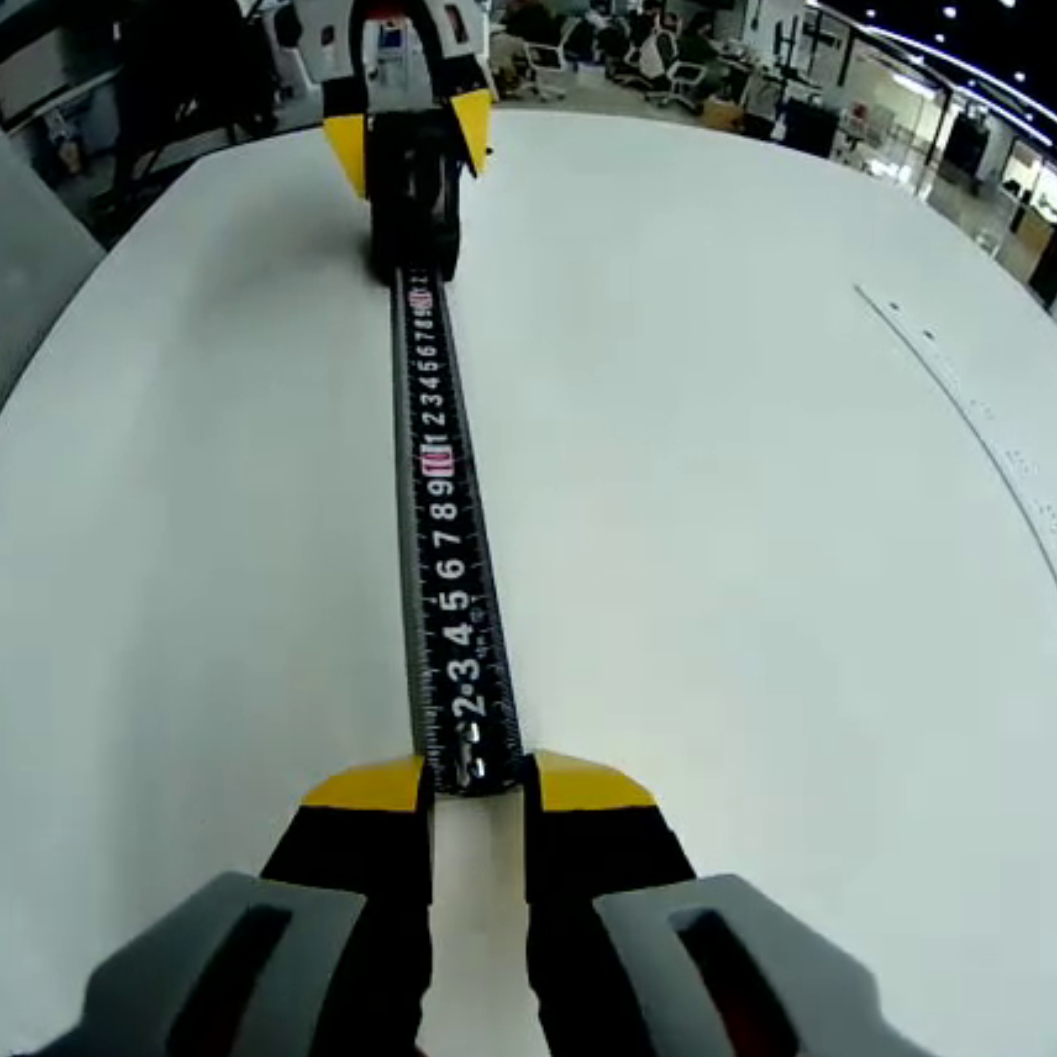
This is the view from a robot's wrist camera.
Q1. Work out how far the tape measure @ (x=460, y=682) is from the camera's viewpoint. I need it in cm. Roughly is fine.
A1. Looks like 13 cm.

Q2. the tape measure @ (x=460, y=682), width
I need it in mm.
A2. My estimate is 24 mm.

